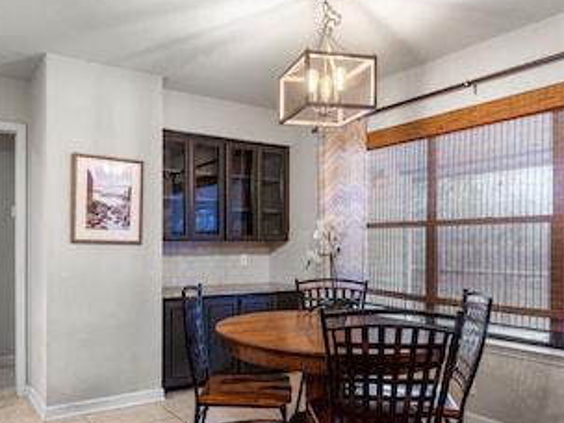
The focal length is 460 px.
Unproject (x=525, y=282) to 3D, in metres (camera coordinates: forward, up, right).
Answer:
(3.24, -0.48, 1.49)

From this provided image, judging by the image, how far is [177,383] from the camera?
3664 millimetres

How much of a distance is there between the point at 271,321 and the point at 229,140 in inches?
89.6

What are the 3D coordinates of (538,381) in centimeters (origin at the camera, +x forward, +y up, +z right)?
(305, -105, 150)

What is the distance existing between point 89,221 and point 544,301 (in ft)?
10.00

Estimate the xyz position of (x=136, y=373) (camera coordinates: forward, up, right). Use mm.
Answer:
(3375, -1288, -1161)

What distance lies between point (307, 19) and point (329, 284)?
2.24 meters

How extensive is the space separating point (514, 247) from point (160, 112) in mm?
2707

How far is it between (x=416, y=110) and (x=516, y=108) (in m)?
0.73

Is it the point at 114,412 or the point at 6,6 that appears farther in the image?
the point at 114,412

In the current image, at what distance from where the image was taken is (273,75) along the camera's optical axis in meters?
3.98

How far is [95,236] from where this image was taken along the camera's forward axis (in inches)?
128

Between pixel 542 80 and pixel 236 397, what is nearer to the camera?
pixel 236 397

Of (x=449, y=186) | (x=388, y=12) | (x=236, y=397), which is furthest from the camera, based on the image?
(x=449, y=186)

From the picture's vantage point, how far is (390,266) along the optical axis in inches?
156

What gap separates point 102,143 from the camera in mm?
3342

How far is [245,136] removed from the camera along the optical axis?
465cm

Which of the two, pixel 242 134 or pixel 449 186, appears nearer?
pixel 449 186

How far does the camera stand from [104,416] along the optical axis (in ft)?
9.93

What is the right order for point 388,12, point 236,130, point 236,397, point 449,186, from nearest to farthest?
point 236,397
point 388,12
point 449,186
point 236,130

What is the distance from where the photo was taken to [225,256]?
184 inches

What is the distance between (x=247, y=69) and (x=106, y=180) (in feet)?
4.69

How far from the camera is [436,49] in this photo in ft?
11.9
